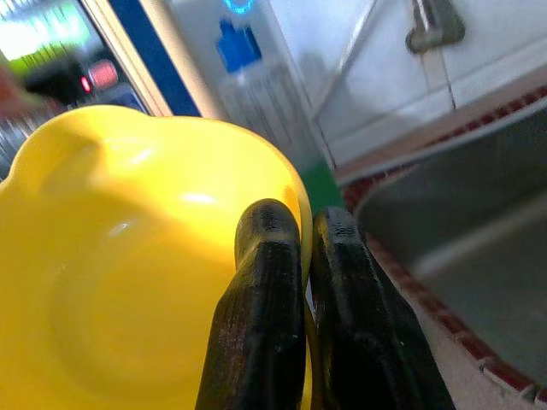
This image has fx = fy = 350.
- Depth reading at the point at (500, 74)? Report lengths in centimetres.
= 48.9
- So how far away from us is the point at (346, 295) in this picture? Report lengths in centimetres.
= 6.5
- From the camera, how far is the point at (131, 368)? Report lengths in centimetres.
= 12.8
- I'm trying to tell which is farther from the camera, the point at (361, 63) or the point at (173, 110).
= point at (361, 63)
